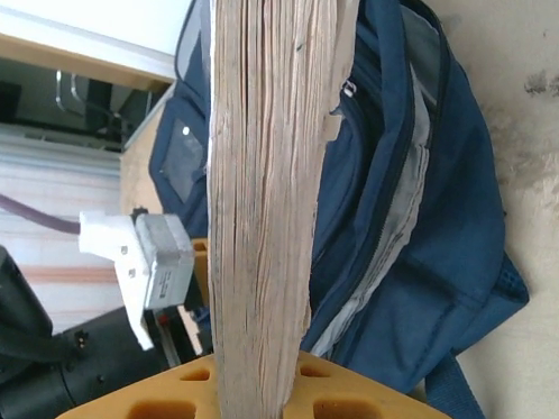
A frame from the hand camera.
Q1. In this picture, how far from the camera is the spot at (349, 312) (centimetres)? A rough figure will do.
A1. 26 centimetres

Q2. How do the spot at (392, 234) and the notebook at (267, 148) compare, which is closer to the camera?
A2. the notebook at (267, 148)

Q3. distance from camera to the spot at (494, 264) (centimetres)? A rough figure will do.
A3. 24 centimetres

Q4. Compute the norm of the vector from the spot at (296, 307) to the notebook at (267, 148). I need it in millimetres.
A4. 25 millimetres

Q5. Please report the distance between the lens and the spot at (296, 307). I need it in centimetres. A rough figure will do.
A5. 7 centimetres

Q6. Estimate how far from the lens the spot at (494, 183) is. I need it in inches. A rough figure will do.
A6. 10 inches

